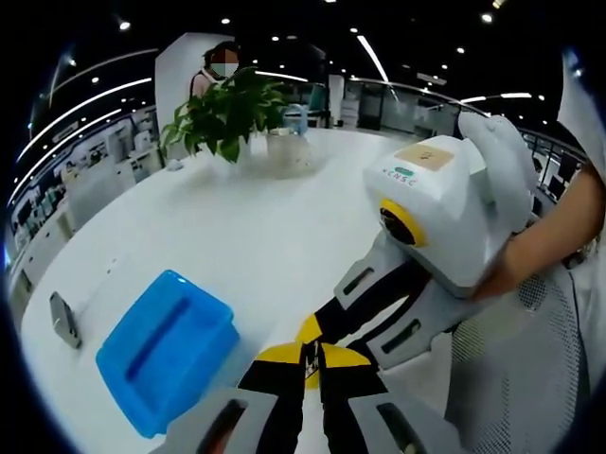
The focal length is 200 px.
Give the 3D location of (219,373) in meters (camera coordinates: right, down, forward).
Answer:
(-0.102, 0.136, 0.165)

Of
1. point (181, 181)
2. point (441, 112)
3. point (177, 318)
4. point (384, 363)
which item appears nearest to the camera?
point (384, 363)

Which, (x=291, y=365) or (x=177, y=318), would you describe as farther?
(x=177, y=318)

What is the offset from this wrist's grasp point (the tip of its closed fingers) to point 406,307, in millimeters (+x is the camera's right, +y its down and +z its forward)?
(53, -21, -8)

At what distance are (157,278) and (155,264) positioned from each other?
0.425 feet

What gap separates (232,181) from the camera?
533mm

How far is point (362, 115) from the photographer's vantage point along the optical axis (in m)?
4.68

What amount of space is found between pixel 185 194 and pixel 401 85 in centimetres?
615.1

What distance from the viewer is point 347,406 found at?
0.05m

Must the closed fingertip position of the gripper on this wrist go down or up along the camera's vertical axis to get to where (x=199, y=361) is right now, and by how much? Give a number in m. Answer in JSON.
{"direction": "down", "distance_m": 0.046}

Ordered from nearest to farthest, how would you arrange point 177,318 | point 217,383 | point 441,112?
point 217,383 < point 177,318 < point 441,112

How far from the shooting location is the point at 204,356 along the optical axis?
14.3 cm

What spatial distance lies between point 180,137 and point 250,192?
0.29m

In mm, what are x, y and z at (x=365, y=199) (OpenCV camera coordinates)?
(123, -112, 451)

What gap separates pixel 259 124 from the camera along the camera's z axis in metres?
0.45

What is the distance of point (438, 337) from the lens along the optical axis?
0.642 feet

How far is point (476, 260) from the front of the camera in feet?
0.21

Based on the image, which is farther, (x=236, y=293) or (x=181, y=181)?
(x=181, y=181)

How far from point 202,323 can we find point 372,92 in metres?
6.21

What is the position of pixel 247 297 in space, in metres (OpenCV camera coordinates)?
(-0.086, 0.066, 0.244)

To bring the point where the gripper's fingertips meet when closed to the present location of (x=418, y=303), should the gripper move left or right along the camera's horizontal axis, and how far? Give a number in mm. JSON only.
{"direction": "right", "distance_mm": 58}

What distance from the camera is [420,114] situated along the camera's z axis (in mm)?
4185

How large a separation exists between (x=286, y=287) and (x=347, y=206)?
238 mm

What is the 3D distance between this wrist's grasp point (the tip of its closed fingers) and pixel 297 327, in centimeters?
10.8

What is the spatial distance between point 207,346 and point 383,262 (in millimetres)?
164

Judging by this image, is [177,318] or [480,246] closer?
[480,246]

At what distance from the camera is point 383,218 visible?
8.8 centimetres
